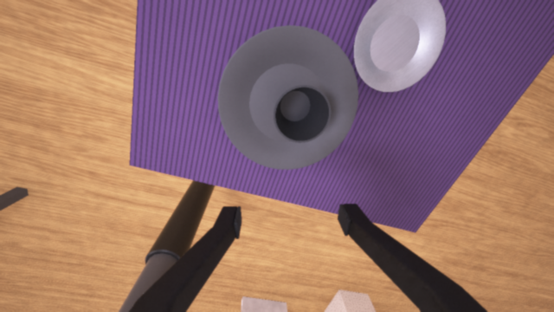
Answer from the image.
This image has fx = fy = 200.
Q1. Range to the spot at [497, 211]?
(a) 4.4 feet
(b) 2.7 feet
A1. a

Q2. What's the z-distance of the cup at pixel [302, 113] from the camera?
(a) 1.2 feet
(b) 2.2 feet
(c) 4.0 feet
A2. a

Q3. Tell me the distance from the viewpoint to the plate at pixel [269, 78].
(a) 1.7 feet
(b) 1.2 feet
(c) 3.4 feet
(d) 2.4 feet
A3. b

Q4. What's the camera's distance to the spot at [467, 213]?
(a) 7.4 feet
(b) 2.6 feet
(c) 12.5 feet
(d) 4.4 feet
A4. d

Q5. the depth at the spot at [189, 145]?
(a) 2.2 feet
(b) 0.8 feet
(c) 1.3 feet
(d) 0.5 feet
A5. c

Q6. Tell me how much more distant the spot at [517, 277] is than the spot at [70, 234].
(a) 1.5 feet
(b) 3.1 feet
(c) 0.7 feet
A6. a

